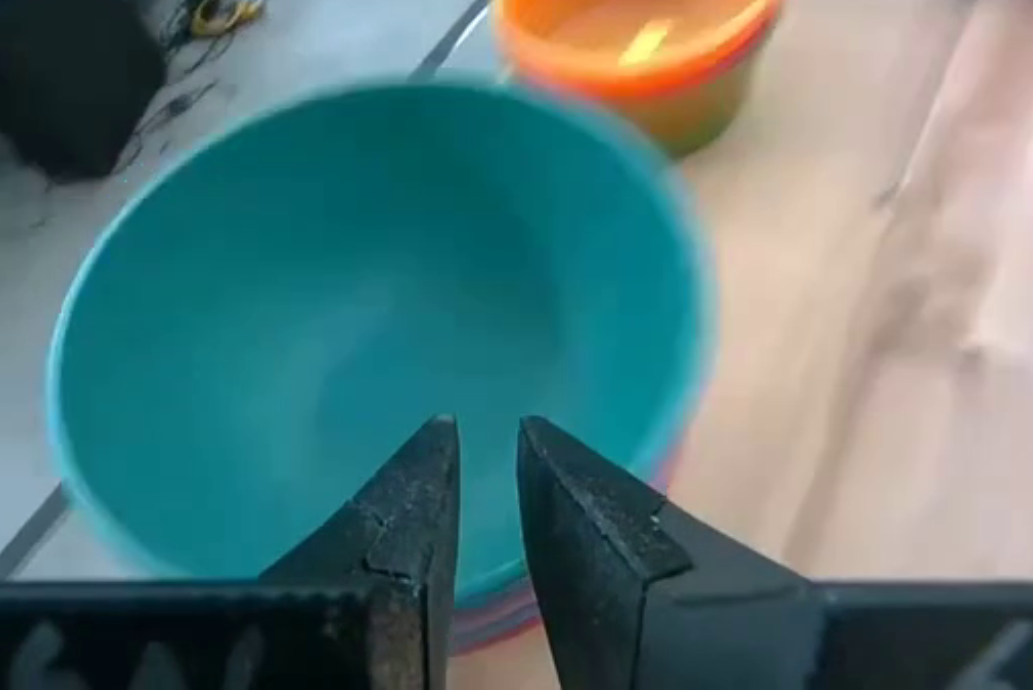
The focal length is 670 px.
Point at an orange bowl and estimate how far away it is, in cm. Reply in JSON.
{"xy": [637, 13], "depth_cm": 32.5}
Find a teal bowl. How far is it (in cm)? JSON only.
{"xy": [379, 322], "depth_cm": 24.3}
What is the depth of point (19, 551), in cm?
154.3
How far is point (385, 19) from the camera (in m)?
2.274
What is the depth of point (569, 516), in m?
0.077
